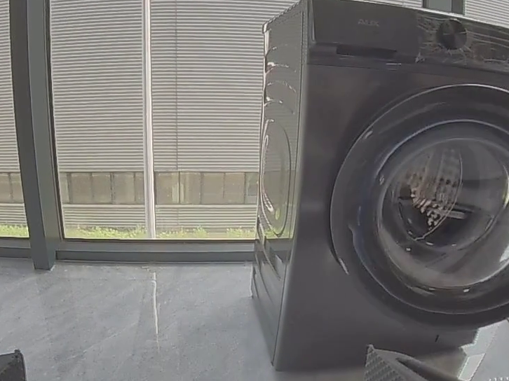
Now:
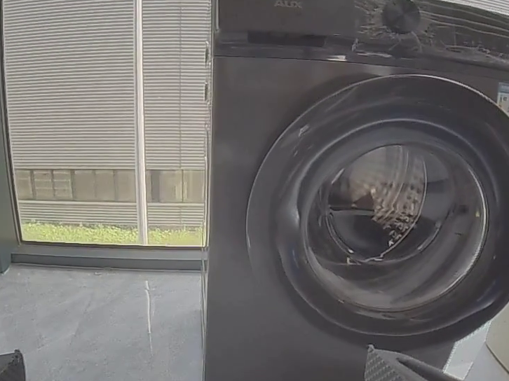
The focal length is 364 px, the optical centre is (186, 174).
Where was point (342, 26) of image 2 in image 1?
[408, 43]
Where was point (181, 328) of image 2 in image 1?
[238, 314]
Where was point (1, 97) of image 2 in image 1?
[48, 97]
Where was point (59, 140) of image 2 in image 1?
[106, 139]
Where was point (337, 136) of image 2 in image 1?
[403, 133]
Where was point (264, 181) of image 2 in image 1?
[346, 170]
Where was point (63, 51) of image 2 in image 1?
[112, 53]
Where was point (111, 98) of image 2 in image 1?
[159, 99]
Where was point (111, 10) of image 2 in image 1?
[159, 15]
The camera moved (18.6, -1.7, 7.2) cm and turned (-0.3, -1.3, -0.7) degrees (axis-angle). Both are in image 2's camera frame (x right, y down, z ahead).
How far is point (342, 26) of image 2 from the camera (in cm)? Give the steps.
In image 1: (408, 43)
Lens distortion: too large to triangulate
Estimated depth: about 49.0 cm
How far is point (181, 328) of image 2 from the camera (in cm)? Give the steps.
In image 1: (238, 314)
Lens distortion: too large to triangulate
Estimated depth: about 96.4 cm
